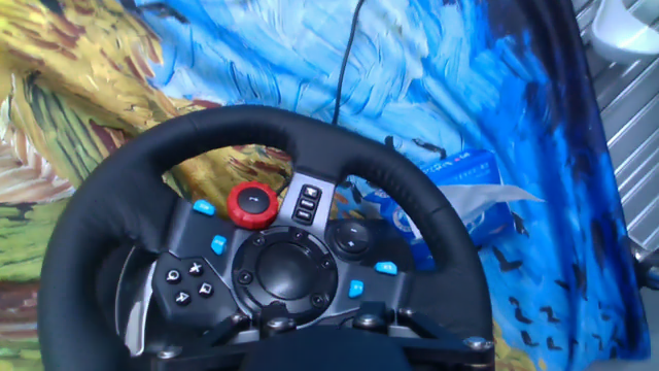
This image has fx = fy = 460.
What's the z-distance of the spot at pixel (x=369, y=163) from the camera (centimeters)?
=> Relative to the camera, the spot at pixel (x=369, y=163) sits at a depth of 36.0 centimeters.
What's the z-distance of the spot at pixel (x=640, y=89) from the camera (centimeters)?
=> Relative to the camera, the spot at pixel (x=640, y=89) sits at a depth of 59.1 centimeters.
What's the z-distance of the spot at pixel (x=389, y=255) from the camera (centimeters)?
=> Relative to the camera, the spot at pixel (x=389, y=255) sits at a depth of 38.5 centimeters.
What's the z-distance of the spot at pixel (x=123, y=34) from the camera (centimeters)?
=> Relative to the camera, the spot at pixel (x=123, y=34) sits at a depth of 39.0 centimeters.
